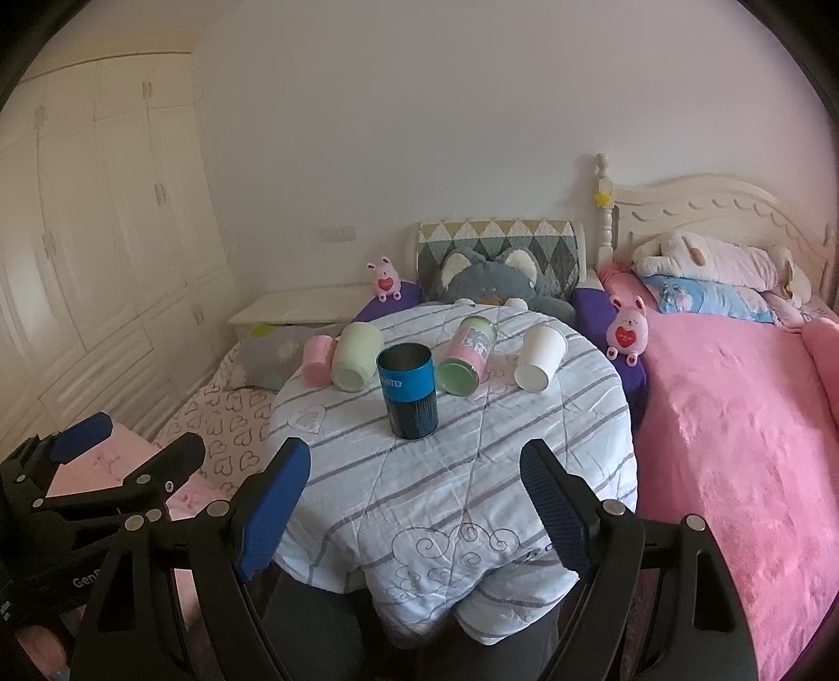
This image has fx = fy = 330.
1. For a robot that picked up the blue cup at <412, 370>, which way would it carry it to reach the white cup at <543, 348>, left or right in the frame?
right
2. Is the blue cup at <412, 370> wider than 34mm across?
yep
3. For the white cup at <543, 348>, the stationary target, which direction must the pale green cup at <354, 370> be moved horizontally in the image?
right
